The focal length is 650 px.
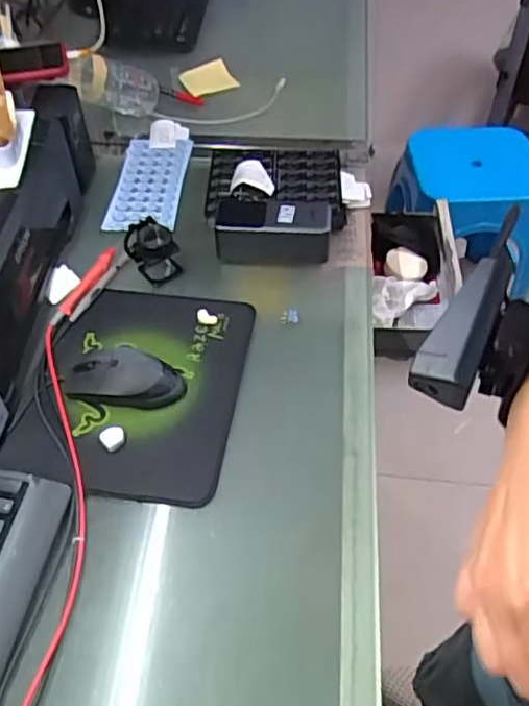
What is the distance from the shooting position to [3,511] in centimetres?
52.6

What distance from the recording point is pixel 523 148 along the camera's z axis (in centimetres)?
147.9

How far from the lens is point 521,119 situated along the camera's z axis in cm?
249.5

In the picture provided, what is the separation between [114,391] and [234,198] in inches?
12.32

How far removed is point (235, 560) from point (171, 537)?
2.23 inches

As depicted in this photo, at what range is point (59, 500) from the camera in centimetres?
55.1

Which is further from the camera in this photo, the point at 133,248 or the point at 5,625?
the point at 133,248

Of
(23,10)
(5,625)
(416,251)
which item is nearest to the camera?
(5,625)

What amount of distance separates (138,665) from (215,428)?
0.730ft

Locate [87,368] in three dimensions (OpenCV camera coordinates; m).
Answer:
(-0.170, 0.015, 0.623)

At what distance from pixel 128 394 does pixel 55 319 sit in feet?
0.477

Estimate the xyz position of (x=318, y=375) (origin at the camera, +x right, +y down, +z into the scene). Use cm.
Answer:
(5.6, 2.4, 67.8)

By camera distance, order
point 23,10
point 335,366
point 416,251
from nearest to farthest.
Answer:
1. point 335,366
2. point 416,251
3. point 23,10

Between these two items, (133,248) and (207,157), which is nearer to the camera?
(133,248)

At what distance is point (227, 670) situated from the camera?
47.1 centimetres

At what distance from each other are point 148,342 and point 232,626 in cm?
30.2

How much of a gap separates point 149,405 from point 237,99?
0.594m

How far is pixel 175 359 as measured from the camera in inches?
25.99

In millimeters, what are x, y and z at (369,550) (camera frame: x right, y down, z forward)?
(87, 163, 534)

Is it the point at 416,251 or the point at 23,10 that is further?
the point at 23,10

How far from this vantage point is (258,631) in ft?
1.614

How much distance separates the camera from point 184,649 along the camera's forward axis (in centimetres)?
47.7

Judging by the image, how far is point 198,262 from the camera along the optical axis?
0.764 m
